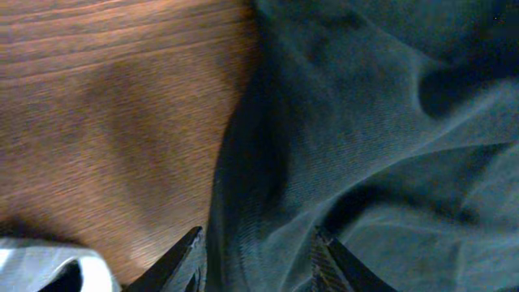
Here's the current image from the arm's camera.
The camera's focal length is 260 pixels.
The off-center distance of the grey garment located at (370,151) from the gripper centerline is 63 mm right.
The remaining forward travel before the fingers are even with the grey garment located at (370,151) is 63 mm.
